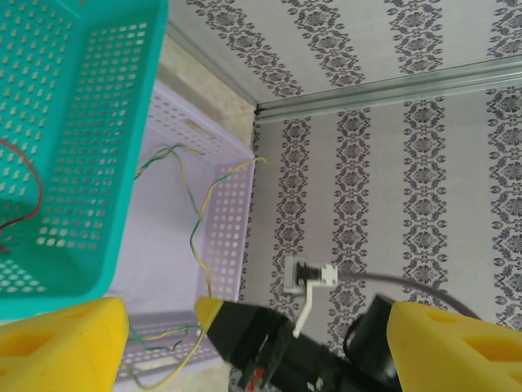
Query: Would shoving the teal basket @ (78, 65) leftward bring it closer to the middle of the picture?
[a] yes [b] no
Result: b
Query: If you were moving the lilac basket @ (160, 283) instead, would you move it left or right, as the camera sees it, to put it dead centre?
[a] left [b] right
Result: b
